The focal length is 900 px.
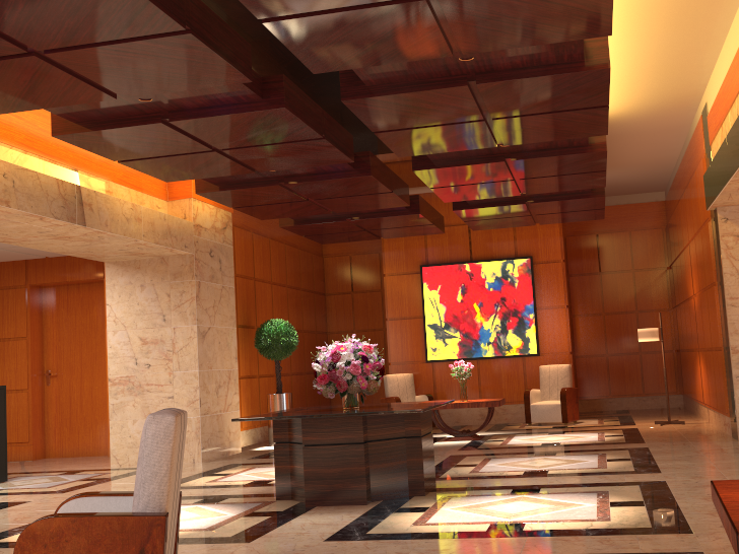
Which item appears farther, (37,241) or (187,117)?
(37,241)

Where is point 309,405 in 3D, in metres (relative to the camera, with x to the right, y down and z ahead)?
(-1.14, 2.44, 17.18)

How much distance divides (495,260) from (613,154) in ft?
9.51

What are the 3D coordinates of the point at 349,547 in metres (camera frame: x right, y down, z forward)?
(-0.12, 1.67, 5.55)

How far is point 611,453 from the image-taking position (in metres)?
9.83

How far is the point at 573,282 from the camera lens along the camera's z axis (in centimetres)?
1753

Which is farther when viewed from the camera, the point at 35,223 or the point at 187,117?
the point at 35,223

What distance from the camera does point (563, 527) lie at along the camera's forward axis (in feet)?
18.8

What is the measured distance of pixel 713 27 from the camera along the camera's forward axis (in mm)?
8601

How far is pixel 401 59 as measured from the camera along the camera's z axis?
21.2 ft

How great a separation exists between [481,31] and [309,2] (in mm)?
1262

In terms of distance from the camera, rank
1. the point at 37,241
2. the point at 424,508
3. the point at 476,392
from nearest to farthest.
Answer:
the point at 424,508, the point at 37,241, the point at 476,392

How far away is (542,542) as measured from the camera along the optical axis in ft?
17.4

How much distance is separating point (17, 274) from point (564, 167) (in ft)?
28.5

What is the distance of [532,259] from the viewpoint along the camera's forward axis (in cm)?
1553

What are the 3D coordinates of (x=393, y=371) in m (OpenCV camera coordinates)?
(0.43, 1.69, 16.05)

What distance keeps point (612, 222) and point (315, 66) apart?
12.1 meters

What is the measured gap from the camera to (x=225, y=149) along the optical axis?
8.83 metres

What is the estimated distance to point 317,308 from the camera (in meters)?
18.1

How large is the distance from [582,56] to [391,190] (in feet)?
15.4

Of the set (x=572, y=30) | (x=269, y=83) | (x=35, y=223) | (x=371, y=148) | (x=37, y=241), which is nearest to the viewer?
(x=572, y=30)

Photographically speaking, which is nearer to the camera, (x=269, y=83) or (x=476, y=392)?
(x=269, y=83)

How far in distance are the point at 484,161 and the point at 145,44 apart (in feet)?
16.0
